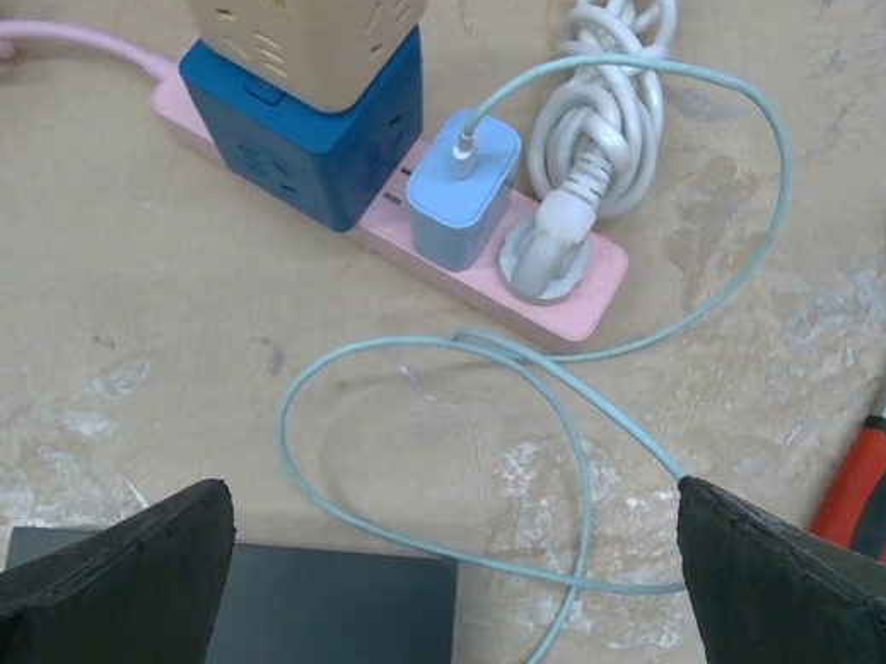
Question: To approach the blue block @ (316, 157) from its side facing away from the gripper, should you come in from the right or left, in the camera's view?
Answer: left

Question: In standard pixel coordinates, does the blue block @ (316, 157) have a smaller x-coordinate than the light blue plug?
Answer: yes

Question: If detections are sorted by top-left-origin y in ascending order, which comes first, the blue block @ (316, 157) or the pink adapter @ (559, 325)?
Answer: the blue block

